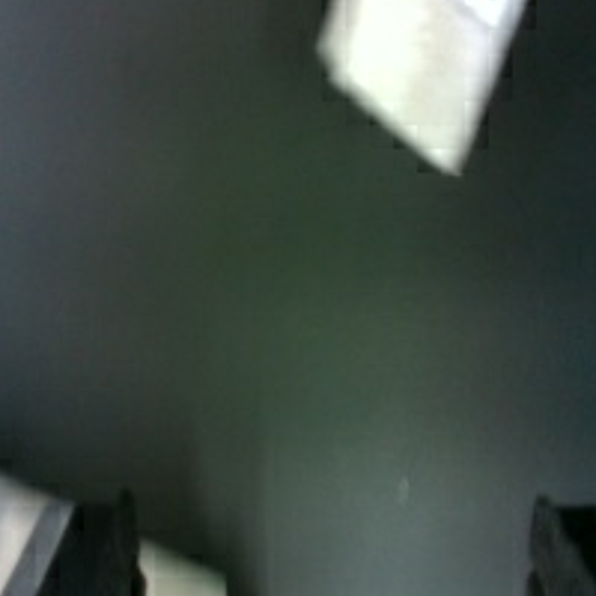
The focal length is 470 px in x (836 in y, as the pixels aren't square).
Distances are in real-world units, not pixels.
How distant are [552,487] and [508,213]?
2.55 inches

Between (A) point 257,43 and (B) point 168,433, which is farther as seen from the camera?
(B) point 168,433

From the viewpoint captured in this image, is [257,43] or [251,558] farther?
[251,558]

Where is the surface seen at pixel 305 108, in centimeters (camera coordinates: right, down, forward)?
(0.2, -3.0, 13.2)

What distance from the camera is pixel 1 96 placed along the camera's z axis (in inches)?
4.89

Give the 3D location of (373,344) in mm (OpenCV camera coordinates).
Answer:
(24, 8, 150)

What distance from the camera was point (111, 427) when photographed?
149 mm

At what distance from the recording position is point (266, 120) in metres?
0.132

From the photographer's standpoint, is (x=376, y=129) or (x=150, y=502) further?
(x=150, y=502)

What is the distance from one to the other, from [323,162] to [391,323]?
38 mm

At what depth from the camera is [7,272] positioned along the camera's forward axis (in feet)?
0.446

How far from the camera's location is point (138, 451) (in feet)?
0.499

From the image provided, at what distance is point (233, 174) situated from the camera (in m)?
0.134

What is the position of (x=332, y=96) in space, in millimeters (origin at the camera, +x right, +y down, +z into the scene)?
(10, -32, 131)

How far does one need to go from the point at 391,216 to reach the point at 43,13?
0.099 m

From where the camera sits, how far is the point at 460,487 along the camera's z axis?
0.166m

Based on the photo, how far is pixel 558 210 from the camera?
145 millimetres

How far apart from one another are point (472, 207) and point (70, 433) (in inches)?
5.13

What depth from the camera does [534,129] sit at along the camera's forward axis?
0.138 meters

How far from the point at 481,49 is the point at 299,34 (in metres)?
0.048
